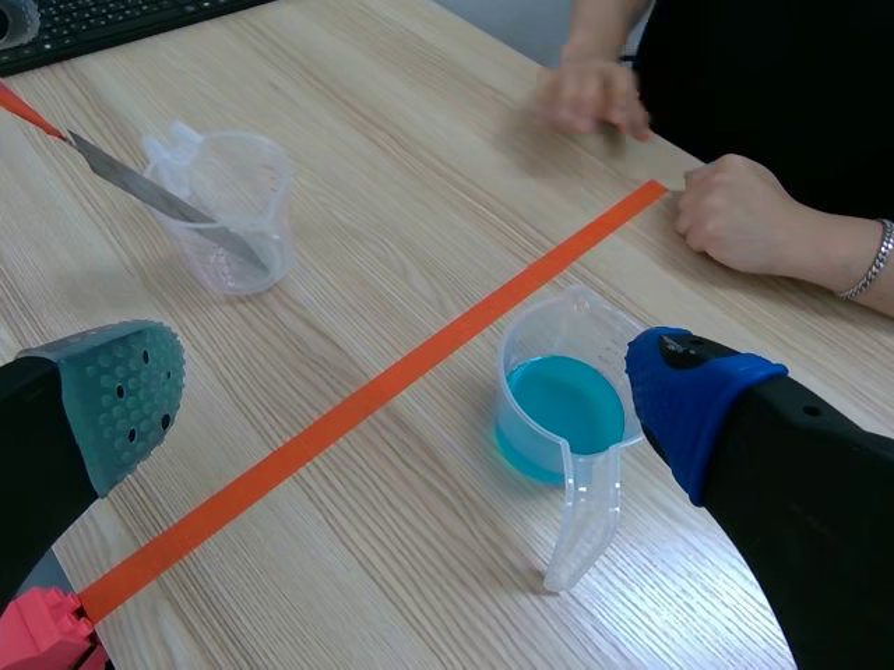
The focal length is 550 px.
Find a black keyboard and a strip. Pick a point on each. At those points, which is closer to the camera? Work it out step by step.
Black keyboard: at (76, 27), depth ≈ 56.2 cm
Strip: at (126, 579), depth ≈ 29.4 cm
Comparison: 29.4 < 56.2
Answer: strip
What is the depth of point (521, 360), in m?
0.345
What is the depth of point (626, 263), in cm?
45.0
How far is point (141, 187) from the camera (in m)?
0.320
